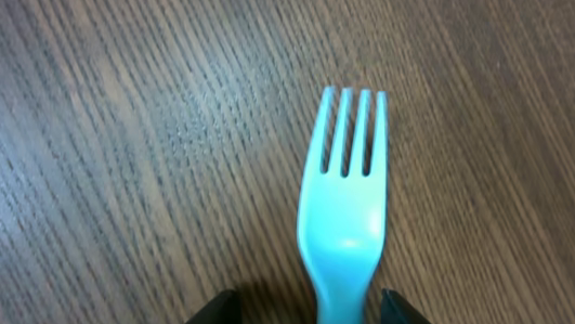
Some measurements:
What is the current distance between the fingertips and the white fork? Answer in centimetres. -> 2.9
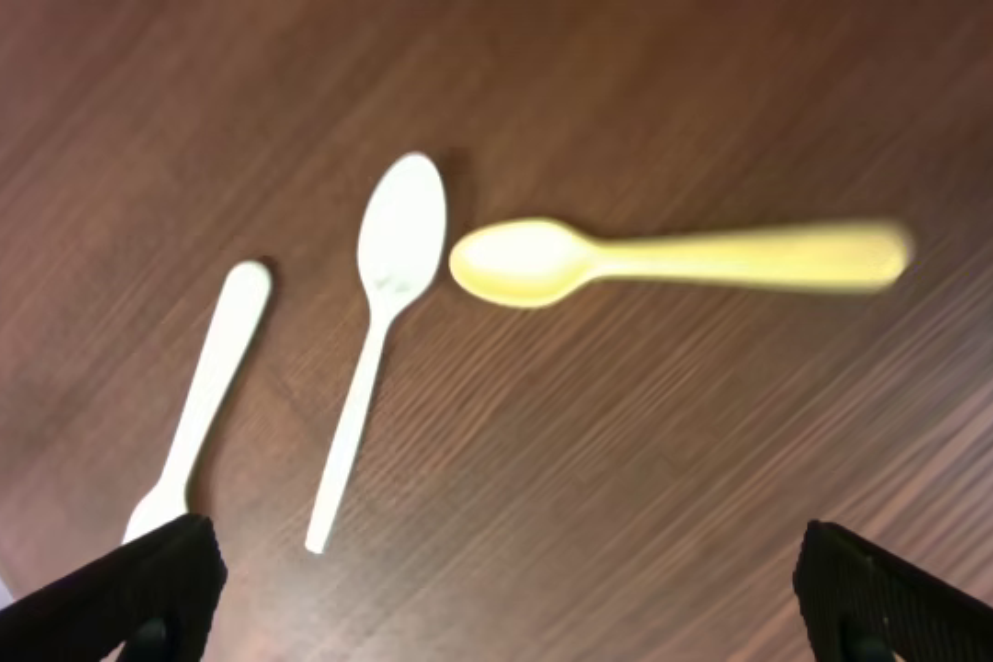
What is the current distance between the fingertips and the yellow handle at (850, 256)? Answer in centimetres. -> 17.9
